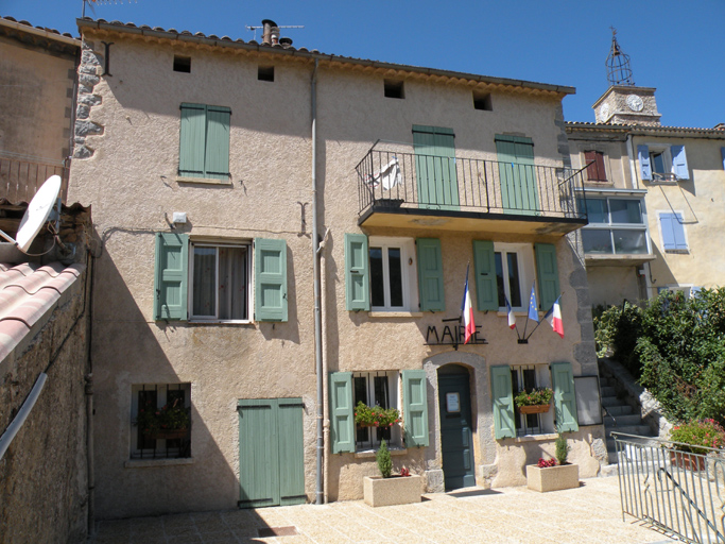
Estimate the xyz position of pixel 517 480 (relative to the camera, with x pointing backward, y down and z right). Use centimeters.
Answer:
(-996, 370, 275)

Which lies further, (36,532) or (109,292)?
(109,292)

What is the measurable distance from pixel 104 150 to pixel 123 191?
75 cm

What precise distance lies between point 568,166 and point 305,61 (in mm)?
5764

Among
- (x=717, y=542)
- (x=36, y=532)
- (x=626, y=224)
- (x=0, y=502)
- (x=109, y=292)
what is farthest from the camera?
(x=626, y=224)

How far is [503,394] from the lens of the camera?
33.3 ft

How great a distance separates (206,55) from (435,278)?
5623 mm

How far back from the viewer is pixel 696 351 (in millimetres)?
12141

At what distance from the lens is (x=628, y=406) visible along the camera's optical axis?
41.4 feet

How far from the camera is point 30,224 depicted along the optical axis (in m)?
6.05

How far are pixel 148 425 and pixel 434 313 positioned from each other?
5058mm

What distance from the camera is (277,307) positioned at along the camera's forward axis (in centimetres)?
920

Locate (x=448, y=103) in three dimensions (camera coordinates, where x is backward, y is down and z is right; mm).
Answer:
(-11156, -3344, 1709)

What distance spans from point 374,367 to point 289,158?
3.92 m

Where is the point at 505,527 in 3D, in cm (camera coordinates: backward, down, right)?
(-727, 331, 186)

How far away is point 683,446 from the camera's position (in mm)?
10234

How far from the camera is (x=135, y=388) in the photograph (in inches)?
338

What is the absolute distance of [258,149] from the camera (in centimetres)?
973

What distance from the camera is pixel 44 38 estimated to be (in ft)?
33.1

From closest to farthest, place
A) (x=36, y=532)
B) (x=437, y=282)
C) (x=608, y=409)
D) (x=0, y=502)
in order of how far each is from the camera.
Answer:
(x=0, y=502)
(x=36, y=532)
(x=437, y=282)
(x=608, y=409)

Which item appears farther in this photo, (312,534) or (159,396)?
(159,396)

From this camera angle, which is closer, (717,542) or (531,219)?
(717,542)

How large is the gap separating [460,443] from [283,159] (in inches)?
233
